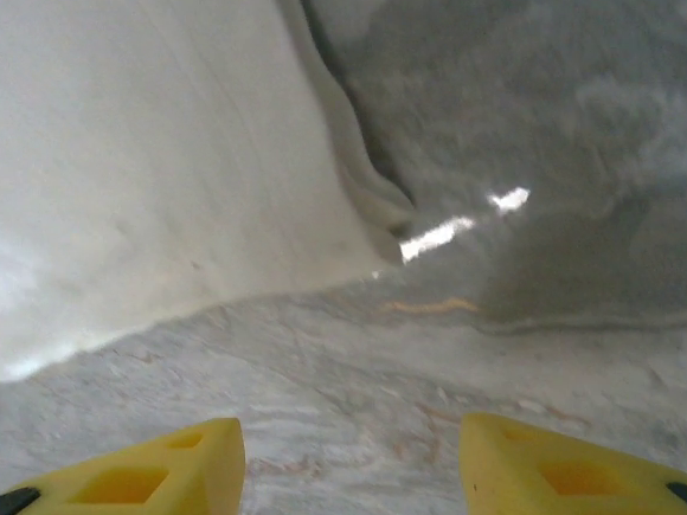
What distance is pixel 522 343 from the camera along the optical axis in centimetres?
9.4

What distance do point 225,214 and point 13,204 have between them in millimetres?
63

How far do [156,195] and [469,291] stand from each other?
0.223ft

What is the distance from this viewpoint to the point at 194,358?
0.454 feet

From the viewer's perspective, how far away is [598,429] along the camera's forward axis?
0.342 feet

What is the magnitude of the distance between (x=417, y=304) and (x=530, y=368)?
1.12 inches

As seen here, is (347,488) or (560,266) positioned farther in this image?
(347,488)

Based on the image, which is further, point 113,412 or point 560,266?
point 113,412

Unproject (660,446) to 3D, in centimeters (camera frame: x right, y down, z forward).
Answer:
(7.1, 4.3, 10.2)

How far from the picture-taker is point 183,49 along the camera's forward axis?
7.5 centimetres

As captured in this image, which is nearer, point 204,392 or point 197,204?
point 197,204

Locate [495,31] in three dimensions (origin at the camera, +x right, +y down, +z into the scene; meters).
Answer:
(0.020, -0.030, 0.060)

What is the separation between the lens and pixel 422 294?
9.4cm

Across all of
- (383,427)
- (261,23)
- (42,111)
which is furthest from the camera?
(383,427)

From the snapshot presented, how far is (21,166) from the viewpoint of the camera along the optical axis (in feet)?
0.348

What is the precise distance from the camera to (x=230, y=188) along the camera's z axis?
91 millimetres

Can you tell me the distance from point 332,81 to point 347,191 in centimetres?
2.0

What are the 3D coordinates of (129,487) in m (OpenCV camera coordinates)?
(-0.034, 0.037, 0.073)

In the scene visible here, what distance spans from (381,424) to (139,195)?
88 millimetres

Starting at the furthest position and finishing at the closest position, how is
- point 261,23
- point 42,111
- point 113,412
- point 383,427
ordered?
point 113,412 > point 383,427 > point 42,111 > point 261,23

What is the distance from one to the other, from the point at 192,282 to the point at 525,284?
0.077m

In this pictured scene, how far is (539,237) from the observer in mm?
77

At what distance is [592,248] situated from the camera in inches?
2.98
